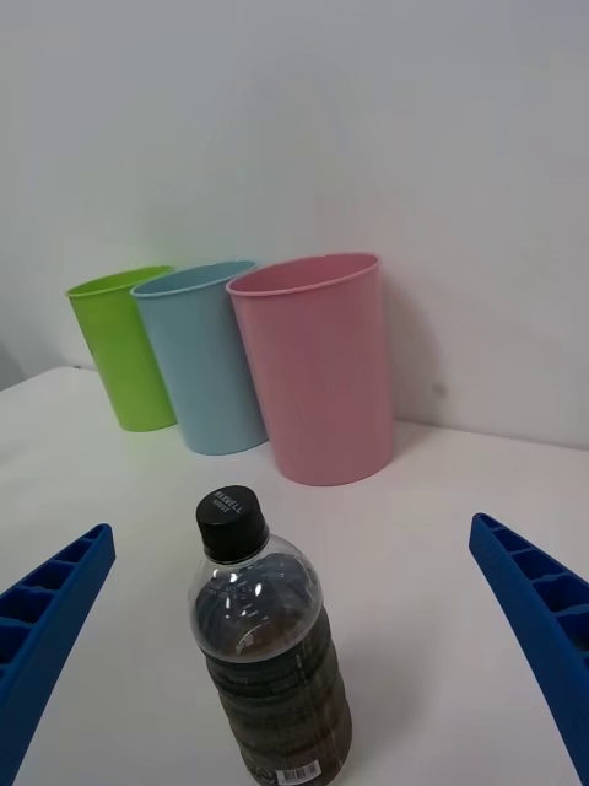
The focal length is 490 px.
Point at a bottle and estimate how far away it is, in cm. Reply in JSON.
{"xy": [270, 650], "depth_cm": 22.1}
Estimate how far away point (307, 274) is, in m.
0.577
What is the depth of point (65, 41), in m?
0.690
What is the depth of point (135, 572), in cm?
45.9
